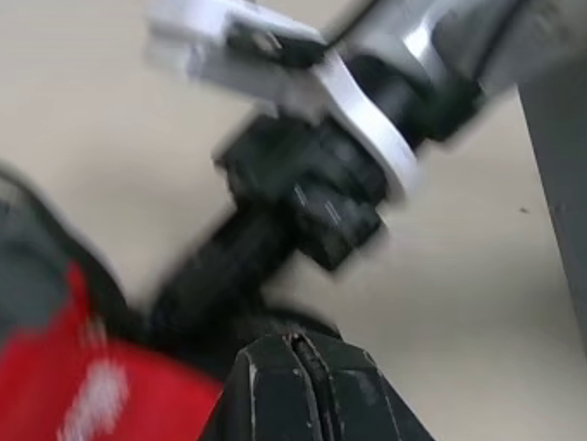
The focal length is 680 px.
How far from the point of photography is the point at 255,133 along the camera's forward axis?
25.2cm

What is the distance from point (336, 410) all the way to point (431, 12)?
0.202 meters

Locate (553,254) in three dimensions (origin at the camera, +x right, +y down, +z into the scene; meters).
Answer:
(0.136, 0.018, 0.368)

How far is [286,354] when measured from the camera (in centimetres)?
8.4

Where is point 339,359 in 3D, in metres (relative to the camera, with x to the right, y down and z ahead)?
(0.006, 0.017, 0.083)

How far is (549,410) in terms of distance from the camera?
0.287 metres

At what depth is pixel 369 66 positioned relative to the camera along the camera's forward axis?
245mm

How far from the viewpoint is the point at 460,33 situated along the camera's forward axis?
0.815ft

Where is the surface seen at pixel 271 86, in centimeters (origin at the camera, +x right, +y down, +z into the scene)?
(-0.9, -4.8, 25.5)

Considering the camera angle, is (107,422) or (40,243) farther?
(40,243)

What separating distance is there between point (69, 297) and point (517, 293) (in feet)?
0.701

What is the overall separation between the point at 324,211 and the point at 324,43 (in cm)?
6.1

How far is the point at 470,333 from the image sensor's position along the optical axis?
0.317 meters

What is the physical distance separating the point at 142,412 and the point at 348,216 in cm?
9.5

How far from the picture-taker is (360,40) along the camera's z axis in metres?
0.247

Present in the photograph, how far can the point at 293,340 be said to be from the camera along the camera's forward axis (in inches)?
3.59

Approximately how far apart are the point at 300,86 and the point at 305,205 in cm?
4.4

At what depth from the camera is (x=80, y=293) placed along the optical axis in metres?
0.265

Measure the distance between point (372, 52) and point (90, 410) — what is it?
0.509ft
